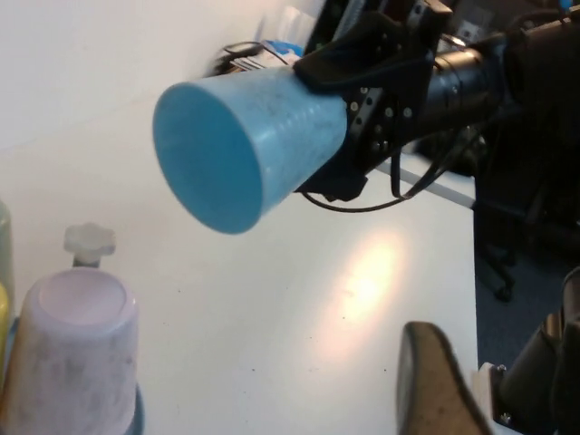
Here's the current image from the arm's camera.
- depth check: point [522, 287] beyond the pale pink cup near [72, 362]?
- yes
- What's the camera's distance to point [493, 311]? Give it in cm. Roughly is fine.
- approximately 212 centimetres
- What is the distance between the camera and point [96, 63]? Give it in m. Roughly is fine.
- approximately 0.69 metres
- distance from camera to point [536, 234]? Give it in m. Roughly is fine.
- approximately 2.32 metres
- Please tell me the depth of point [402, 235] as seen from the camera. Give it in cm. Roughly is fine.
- approximately 85 centimetres
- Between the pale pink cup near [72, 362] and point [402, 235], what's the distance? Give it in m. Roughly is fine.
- approximately 0.63 metres
